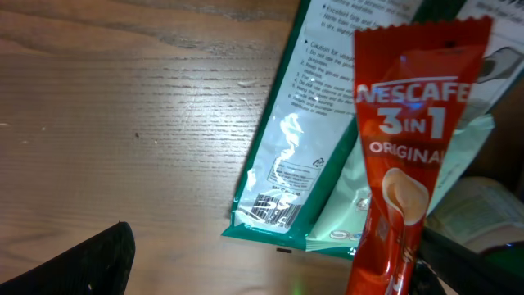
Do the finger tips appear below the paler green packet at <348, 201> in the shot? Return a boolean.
true
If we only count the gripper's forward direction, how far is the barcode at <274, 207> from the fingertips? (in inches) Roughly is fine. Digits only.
4
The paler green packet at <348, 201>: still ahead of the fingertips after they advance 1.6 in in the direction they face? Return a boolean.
true
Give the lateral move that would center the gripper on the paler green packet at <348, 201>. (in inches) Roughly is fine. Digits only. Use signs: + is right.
2
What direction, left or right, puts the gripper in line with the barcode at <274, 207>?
right
